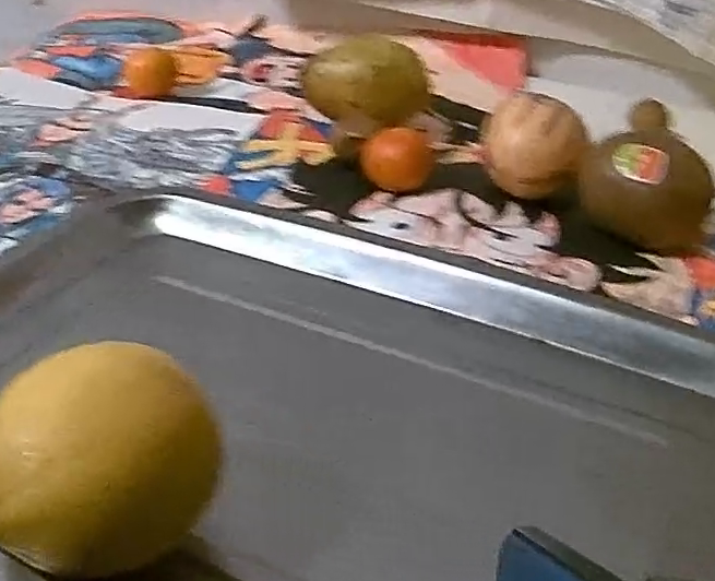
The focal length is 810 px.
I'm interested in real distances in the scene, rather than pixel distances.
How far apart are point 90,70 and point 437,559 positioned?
0.45 m

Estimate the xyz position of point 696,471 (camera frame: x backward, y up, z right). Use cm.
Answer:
(-23.6, -5.4, 10.8)

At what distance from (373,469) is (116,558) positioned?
0.09 metres

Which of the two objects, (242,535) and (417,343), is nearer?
(242,535)

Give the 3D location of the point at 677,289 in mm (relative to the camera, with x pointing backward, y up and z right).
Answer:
(-337, 2, 140)

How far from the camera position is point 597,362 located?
11.11 inches

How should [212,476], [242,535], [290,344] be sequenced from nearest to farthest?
[212,476] < [242,535] < [290,344]

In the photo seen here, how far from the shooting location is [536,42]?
22.14 inches

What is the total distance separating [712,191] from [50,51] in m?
0.46

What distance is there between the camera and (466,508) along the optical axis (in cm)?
22.4

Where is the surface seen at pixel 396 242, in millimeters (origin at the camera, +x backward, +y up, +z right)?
(-322, 19, 16)

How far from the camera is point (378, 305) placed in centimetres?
31.1

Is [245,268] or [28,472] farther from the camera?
[245,268]

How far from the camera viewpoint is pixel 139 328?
293 mm

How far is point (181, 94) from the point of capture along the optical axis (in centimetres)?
51.4

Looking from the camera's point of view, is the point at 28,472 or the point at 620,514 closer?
the point at 28,472

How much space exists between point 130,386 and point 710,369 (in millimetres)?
197

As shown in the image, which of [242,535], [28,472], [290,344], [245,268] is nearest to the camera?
[28,472]

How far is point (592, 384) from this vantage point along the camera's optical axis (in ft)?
0.89

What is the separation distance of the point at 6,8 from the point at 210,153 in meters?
0.38

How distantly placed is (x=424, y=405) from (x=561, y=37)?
37.8 centimetres

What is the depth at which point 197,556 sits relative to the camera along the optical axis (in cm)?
20.4

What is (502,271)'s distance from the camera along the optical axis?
0.999 ft
